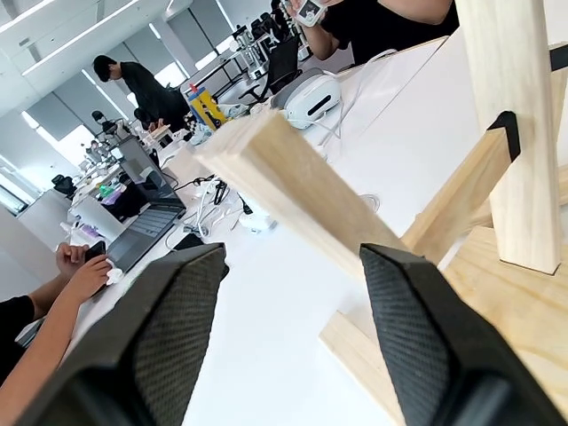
Comparing how far point column 447, row 201 and point column 488, row 239 are from the camera, the farther is point column 488, row 239.
Along the camera's viewing axis, point column 100, row 212 is 98.2cm out.
The distance separating point column 169, row 322 and point column 221, row 173 is roughly 6.9cm.
